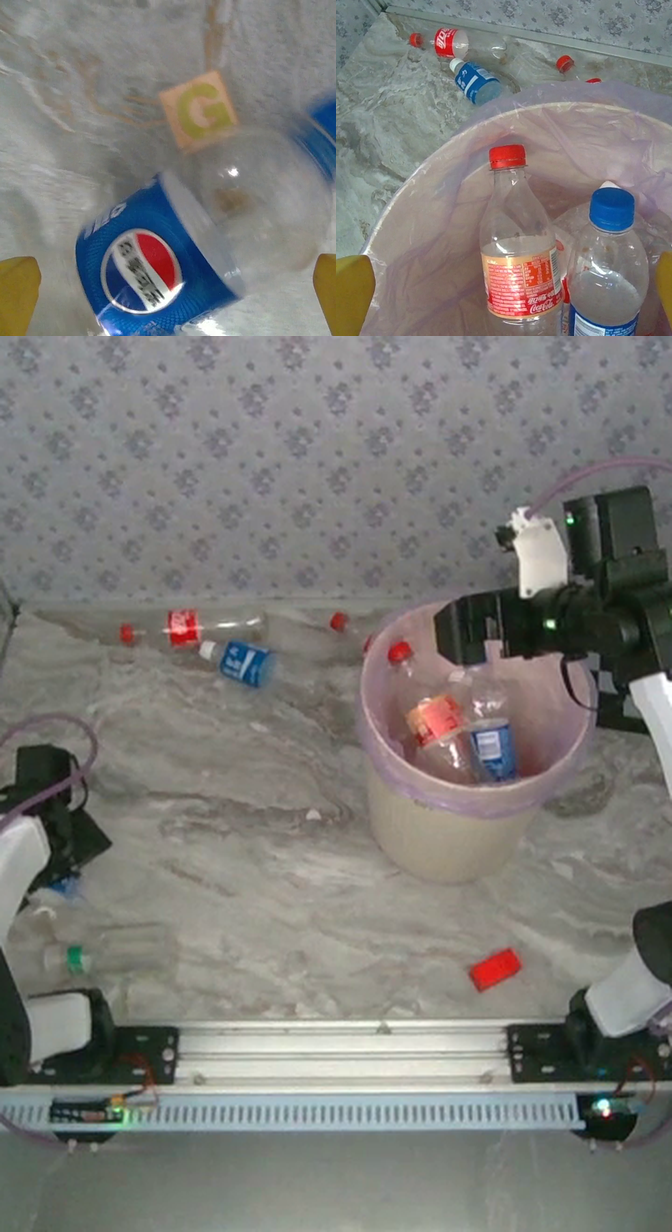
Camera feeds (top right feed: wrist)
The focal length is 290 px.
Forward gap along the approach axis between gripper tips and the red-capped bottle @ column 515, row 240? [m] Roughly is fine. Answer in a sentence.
In the gripper's forward direction, the gap from the tips to the red-capped bottle @ column 515, row 240 measures 0.10 metres.
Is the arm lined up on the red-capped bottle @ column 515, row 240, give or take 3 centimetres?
No
